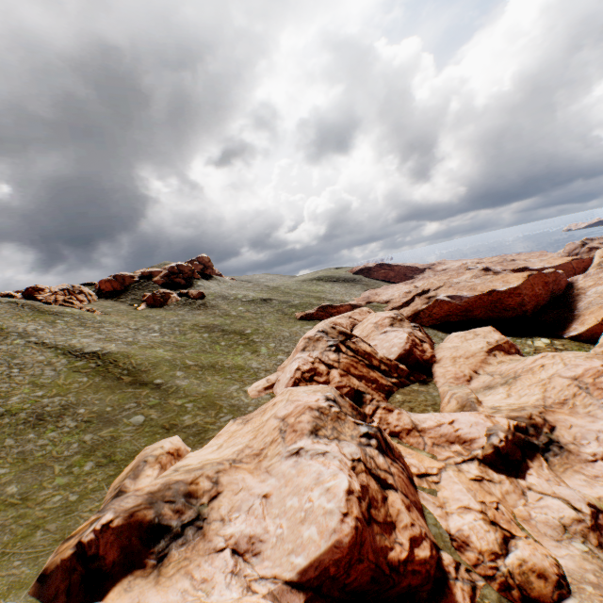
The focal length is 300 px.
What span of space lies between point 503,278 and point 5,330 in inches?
3412

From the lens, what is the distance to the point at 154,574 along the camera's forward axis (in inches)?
569

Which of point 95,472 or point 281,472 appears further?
point 95,472

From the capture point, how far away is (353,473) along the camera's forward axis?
55.2 ft

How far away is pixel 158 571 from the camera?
14.5m

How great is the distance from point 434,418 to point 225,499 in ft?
66.6

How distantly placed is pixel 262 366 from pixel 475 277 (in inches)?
2592

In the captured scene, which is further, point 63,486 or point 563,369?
point 563,369

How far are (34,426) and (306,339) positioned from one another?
89.1ft

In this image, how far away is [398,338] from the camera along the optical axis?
42.3 metres

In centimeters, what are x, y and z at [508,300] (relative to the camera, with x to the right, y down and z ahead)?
(4105, -28, 5984)

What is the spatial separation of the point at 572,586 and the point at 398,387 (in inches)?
824

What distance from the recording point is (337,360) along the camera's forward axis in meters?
34.0

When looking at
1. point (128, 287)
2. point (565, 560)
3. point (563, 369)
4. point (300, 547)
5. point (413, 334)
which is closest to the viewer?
point (300, 547)

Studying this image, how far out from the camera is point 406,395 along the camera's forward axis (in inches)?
1363

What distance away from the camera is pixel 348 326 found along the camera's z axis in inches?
2109

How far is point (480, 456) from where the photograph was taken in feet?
78.6

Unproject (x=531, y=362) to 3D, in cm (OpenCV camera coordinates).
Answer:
(2593, 684, 3394)

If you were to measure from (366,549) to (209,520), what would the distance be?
28.0ft

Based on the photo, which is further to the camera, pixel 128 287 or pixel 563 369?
pixel 128 287

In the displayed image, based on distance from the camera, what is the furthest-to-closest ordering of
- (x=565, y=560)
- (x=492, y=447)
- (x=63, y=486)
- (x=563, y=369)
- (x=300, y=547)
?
1. (x=563, y=369)
2. (x=492, y=447)
3. (x=63, y=486)
4. (x=565, y=560)
5. (x=300, y=547)

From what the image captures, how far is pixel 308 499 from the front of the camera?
15180mm

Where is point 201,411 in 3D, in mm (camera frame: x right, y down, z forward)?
(-9896, 10825, 29734)
